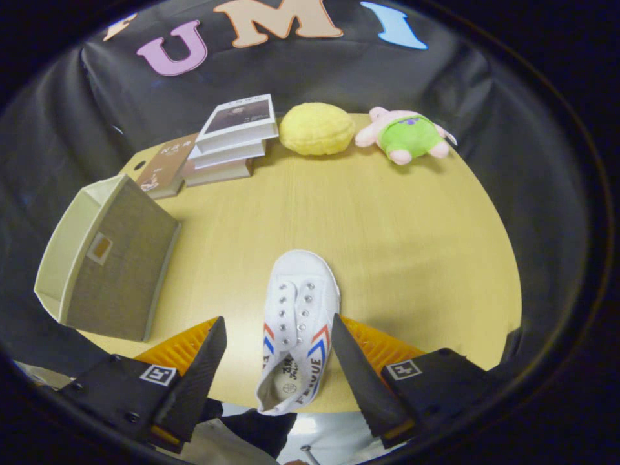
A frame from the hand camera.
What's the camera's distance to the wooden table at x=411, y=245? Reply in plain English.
That's 30.6 centimetres.
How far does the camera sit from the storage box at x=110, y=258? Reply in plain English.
That's 19.3 centimetres.
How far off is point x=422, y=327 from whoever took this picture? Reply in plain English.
Roughly 23.4 centimetres from the viewpoint.
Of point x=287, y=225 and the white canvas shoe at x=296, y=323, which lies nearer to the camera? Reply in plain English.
The white canvas shoe at x=296, y=323 is the nearer one.
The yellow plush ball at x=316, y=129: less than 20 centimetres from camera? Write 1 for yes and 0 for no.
0
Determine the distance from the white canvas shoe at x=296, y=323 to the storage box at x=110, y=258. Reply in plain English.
Just about 26.9 centimetres.
